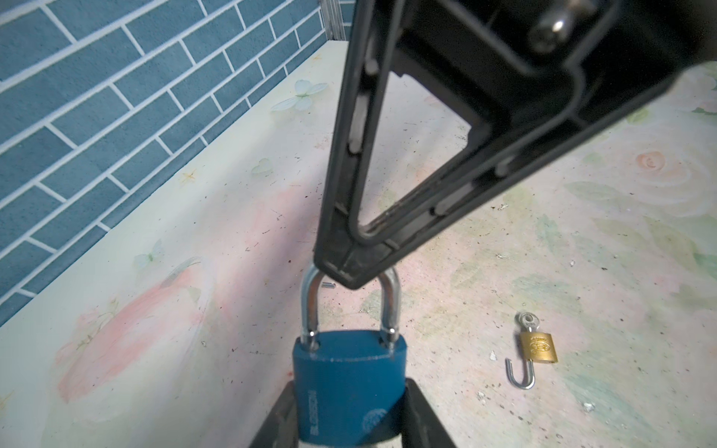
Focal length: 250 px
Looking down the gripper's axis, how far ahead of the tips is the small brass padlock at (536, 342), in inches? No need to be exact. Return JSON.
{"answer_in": 3}
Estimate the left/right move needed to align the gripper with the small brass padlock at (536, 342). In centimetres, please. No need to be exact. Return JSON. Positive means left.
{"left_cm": -15}
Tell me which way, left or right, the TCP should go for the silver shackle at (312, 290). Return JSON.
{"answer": "left"}
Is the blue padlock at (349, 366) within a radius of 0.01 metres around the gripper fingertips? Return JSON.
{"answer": false}
